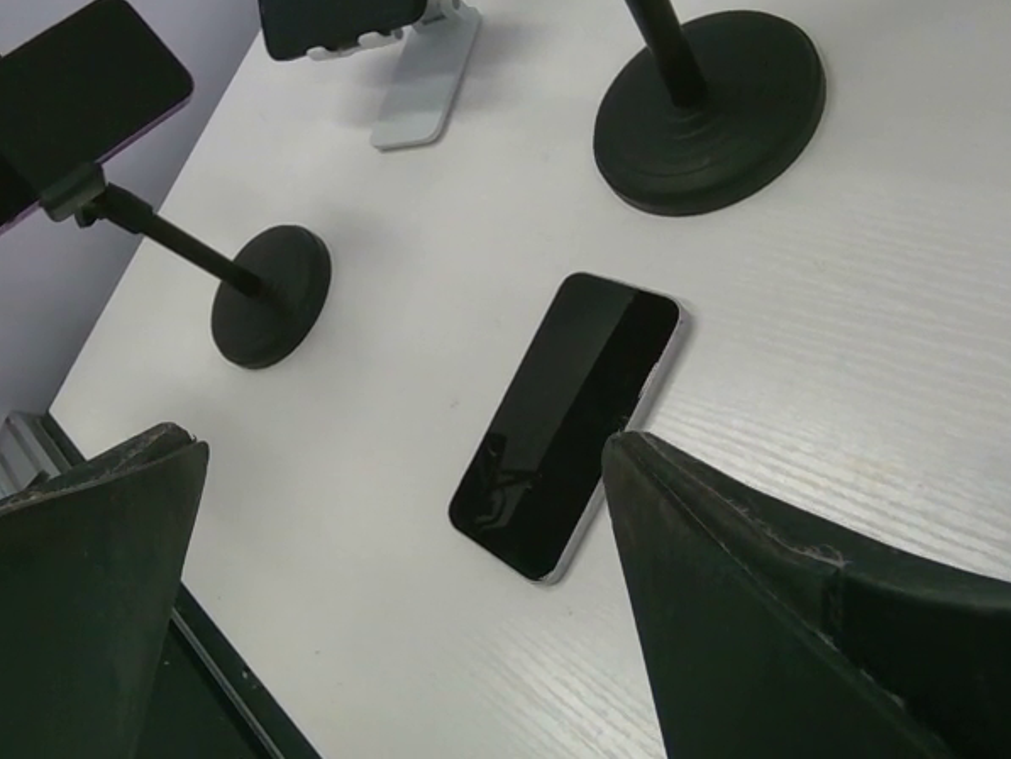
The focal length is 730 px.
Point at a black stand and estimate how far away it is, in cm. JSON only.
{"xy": [712, 107], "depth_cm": 35.1}
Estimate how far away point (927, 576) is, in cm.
7.2
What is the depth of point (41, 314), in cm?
74.0
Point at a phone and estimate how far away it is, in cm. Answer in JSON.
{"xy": [596, 361], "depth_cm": 35.0}
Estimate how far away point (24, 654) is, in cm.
8.0
